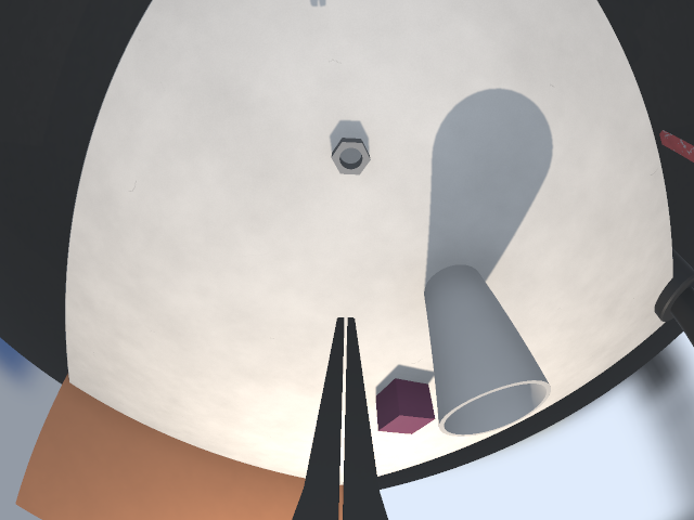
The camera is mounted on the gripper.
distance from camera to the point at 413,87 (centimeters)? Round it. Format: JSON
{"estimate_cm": 15}
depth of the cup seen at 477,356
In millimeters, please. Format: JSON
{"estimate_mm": 154}
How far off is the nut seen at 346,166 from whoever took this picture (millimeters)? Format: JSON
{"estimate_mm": 174}
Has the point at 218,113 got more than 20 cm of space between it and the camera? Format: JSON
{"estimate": false}
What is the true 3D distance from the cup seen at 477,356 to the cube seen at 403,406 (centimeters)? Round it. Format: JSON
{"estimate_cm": 17}
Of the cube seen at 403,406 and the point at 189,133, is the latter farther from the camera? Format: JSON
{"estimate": false}
